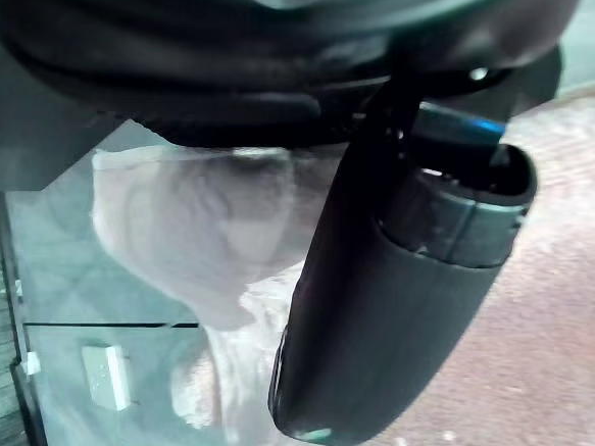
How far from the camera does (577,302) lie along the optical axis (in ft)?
0.39

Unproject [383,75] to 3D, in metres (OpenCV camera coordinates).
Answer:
(0.014, -0.024, 0.051)

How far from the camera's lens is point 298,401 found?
7.6 centimetres

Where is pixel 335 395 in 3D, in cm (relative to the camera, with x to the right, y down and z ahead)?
(0.9, 4.0, 7.0)

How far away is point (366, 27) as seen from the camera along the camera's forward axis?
0.139 feet

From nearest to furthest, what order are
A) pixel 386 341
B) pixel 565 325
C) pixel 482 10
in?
1. pixel 482 10
2. pixel 386 341
3. pixel 565 325

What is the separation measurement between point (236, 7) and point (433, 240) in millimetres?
45

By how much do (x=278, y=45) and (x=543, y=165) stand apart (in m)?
0.12

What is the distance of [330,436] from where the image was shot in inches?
3.12

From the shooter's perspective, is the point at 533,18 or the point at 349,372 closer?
the point at 533,18

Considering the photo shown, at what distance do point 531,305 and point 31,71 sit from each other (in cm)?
17.7

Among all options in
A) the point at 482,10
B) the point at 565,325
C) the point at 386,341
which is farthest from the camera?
the point at 565,325

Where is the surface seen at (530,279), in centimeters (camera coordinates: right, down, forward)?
(9.9, 2.4, 12.8)

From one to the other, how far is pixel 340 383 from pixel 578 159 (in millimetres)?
124

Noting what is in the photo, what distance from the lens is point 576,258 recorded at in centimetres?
11.9

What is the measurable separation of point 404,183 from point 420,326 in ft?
0.10

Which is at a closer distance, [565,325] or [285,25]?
[285,25]

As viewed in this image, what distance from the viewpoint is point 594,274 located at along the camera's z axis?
116 mm

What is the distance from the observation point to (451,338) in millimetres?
64

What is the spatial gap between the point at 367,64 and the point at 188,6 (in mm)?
26

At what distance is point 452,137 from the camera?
0.05m

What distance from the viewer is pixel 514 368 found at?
0.431ft

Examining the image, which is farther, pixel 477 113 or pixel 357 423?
pixel 357 423
